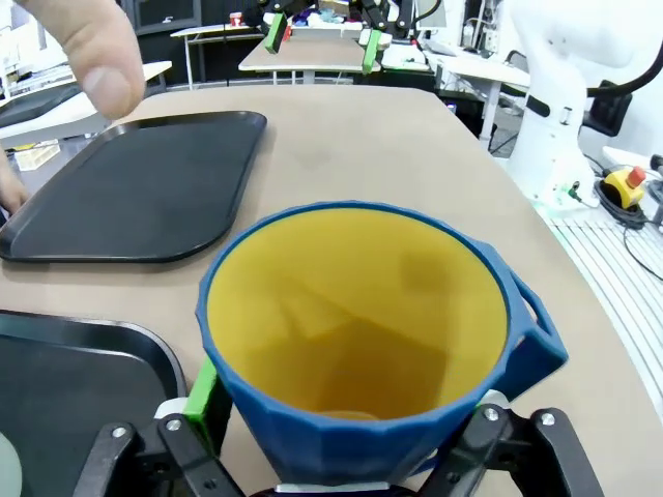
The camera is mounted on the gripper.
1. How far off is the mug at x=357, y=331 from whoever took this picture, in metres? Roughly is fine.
Around 0.14m.
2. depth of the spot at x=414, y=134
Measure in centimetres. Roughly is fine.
Around 50cm.
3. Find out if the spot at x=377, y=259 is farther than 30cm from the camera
Nope.
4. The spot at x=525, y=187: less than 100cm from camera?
Yep.
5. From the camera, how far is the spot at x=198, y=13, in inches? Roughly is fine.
Around 141in.
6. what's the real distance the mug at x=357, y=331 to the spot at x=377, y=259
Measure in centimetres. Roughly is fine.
Around 3cm.
